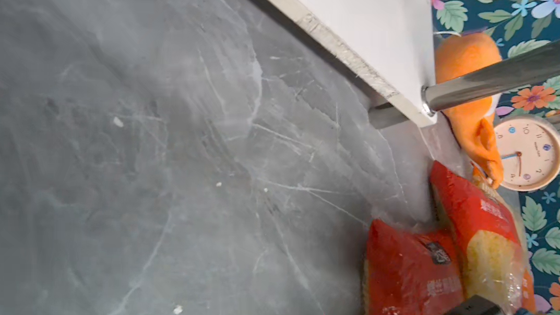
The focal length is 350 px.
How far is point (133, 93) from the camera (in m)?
0.20
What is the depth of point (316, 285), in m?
0.28
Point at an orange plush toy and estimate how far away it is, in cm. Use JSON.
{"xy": [468, 53], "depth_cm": 46.7}
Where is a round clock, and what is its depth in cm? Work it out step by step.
Position in the image: (531, 142)
Edge pixels: (526, 114), (536, 188)
Apparent size = sqrt((536 - 526)**2 + (188 - 114)**2) = 75 px
Real size ~ 12.4 cm
Distance from the camera = focal length * real size / apparent size = 350 * 12.4 / 75 = 57.9 cm
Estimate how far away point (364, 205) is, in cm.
34.9
